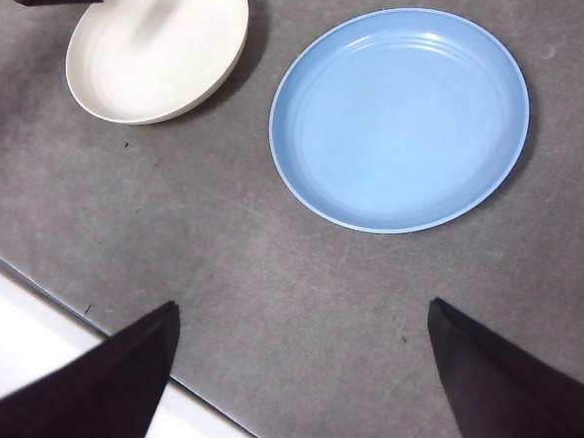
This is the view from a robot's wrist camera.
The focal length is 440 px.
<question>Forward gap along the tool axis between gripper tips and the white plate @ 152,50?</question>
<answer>The white plate @ 152,50: 38.9 centimeters.</answer>
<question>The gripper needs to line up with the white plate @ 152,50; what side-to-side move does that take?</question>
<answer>Should be 15.8 centimeters to the left.</answer>
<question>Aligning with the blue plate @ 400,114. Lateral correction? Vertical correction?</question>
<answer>Roughly 8.0 centimeters to the right and 1.0 centimeters up.</answer>
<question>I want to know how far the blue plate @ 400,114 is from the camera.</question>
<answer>About 37.1 centimeters.</answer>
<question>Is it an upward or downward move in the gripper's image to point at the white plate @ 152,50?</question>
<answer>Up in the wrist-cam view.</answer>
